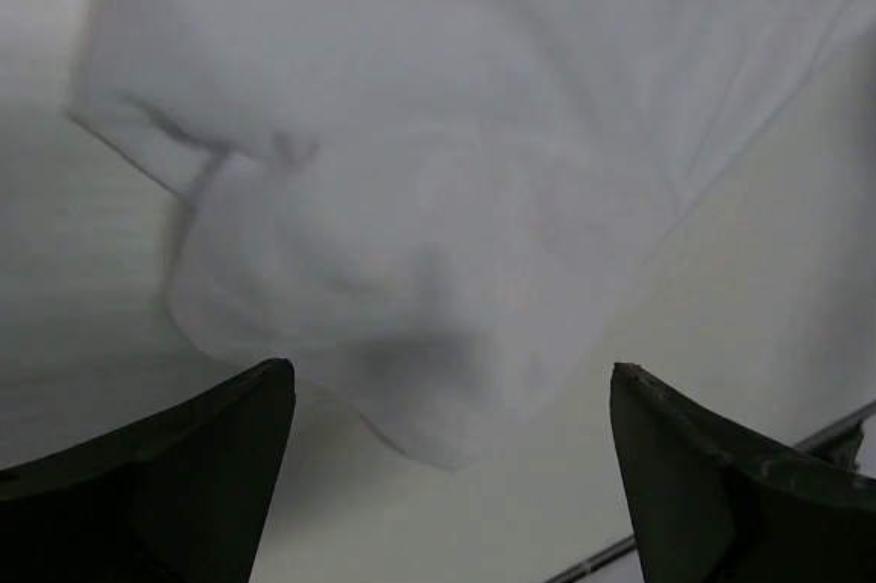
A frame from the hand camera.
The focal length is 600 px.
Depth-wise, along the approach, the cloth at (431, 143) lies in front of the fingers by 2.9 in.
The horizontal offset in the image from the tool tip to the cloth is 0.3 in left.
